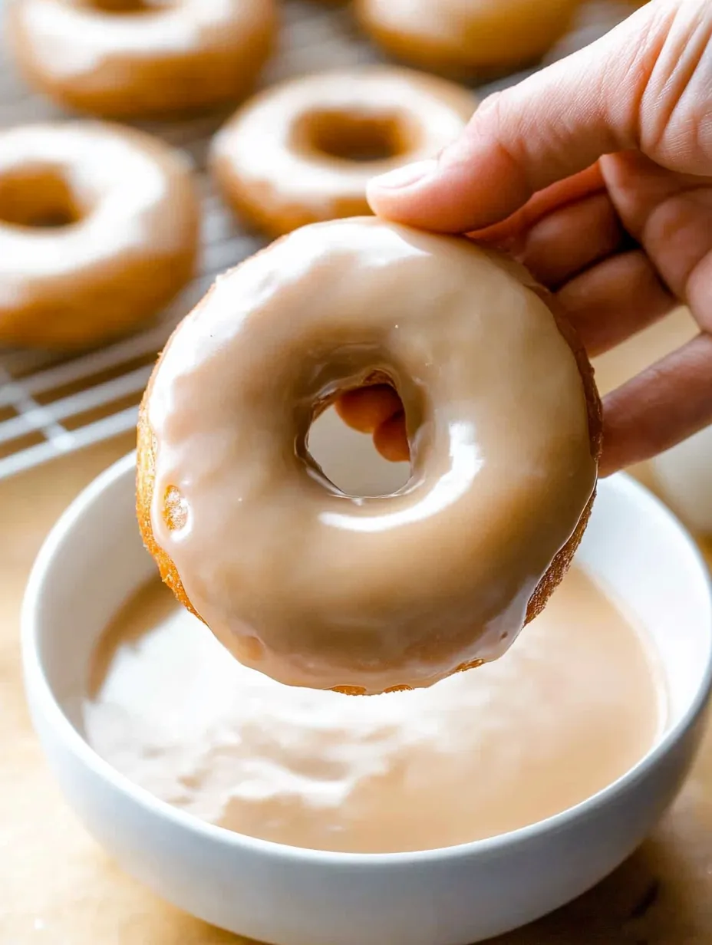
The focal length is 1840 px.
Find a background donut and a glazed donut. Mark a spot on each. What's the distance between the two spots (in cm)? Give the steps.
Background donut: pixel (331, 142), depth ≈ 57.0 cm
Glazed donut: pixel (337, 542), depth ≈ 31.5 cm
Offset in the image plane ≈ 11.4 cm
Depth offset = 57.0 − 31.5 = 25.5 cm
Total distance = √(offset in the image plane² + depth offset²) = √(11.4² + 25.5²) = 27.9 cm
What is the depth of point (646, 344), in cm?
50.3
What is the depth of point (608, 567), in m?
0.393
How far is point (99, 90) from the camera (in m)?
0.566
